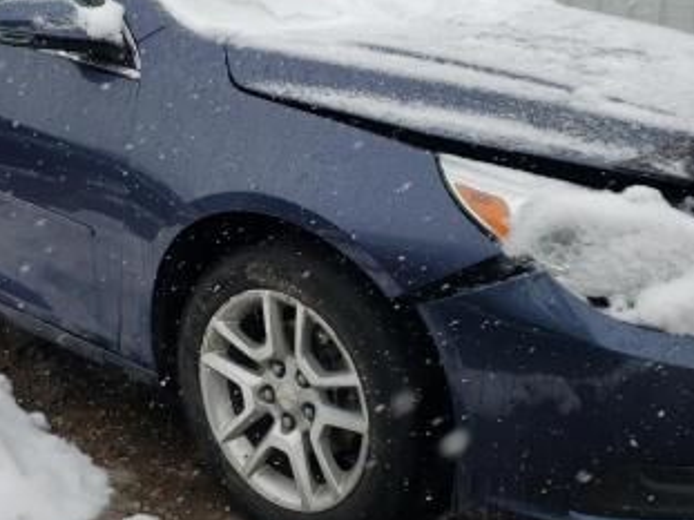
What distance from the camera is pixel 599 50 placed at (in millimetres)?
2872

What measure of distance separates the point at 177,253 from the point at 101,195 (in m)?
0.27

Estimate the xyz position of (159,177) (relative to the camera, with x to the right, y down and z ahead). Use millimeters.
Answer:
(-444, -196, 2659)

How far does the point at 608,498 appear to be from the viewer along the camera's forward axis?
7.38 feet

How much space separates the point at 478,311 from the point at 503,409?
20 centimetres

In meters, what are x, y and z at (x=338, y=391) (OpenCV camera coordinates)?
(-0.02, 0.29, 2.54)

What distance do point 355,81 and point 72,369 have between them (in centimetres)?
159

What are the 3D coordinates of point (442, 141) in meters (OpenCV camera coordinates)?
(0.20, -0.25, 2.34)

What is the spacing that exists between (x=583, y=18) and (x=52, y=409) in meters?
1.97

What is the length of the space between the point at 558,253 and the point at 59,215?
136cm

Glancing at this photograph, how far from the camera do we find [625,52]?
2.88 metres

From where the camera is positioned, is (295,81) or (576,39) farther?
(576,39)

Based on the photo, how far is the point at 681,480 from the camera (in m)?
2.24

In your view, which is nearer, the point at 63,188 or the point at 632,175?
the point at 632,175

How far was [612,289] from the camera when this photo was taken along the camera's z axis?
219cm

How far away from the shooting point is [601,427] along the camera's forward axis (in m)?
2.19

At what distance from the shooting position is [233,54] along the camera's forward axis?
8.68 ft

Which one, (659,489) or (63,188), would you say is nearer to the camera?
(659,489)

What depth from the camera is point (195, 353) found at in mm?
2720

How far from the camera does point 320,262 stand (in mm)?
2438

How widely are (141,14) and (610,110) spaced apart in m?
1.19
